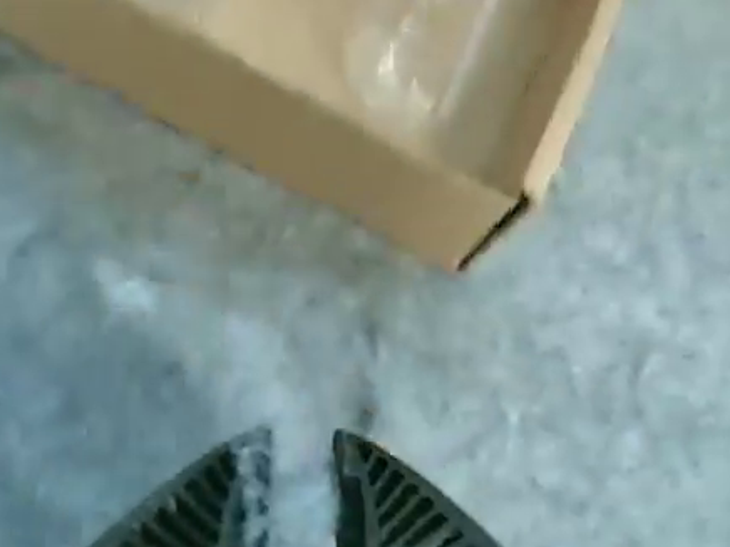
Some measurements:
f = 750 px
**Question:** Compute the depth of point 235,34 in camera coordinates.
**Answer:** Point 235,34 sits about 21.8 cm away.

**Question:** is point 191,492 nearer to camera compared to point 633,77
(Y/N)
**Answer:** Y

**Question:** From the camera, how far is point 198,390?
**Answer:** The camera is 16.9 cm from point 198,390.

